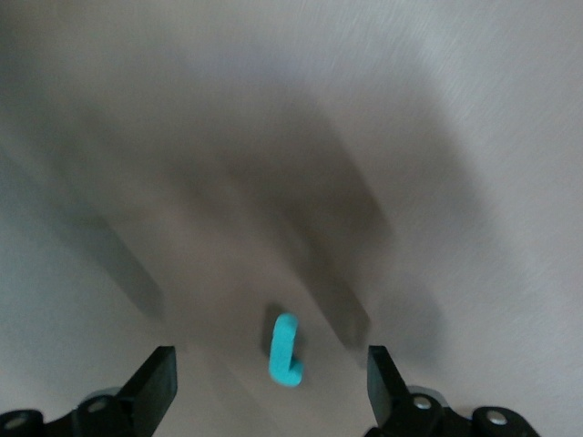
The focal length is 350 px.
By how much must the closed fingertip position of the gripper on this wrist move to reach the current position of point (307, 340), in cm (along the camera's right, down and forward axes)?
(1.6, -0.9, -0.5)

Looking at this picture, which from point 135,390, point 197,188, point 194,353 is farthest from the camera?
point 194,353

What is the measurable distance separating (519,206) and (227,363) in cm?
14.3

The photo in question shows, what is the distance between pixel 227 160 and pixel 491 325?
126 millimetres

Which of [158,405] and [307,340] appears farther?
[307,340]

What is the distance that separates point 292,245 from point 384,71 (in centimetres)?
7.2

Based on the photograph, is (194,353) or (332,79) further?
(194,353)

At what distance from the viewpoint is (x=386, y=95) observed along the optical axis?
0.389 ft

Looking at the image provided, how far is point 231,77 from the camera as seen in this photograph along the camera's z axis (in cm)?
12.3

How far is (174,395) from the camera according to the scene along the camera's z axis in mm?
149

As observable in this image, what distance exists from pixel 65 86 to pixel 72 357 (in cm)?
13.5

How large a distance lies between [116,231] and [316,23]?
0.377 ft

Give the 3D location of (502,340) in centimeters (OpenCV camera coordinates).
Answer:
(8.7, 4.9, 14.7)

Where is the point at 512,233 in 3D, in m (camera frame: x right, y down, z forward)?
(0.081, 0.004, 0.130)

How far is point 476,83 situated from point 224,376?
165mm

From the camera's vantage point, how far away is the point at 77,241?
0.156 meters

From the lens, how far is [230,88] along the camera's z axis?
12.4 centimetres

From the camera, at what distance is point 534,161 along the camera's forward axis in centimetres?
12.0

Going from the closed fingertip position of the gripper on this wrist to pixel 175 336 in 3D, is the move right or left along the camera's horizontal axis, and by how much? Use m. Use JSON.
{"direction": "left", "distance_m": 0.047}

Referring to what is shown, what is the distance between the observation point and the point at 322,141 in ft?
0.416

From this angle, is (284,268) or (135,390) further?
(284,268)

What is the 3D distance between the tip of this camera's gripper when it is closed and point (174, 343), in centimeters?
4.8

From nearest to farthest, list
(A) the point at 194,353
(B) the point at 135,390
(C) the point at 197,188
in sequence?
(B) the point at 135,390, (C) the point at 197,188, (A) the point at 194,353

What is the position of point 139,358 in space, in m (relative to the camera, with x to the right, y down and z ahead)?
(-0.078, 0.068, 0.177)

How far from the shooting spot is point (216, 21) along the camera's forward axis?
0.384ft

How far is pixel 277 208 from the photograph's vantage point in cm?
13.8

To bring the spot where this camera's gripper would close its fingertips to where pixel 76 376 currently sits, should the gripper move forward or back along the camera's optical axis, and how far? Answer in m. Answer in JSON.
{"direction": "forward", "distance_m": 0.023}
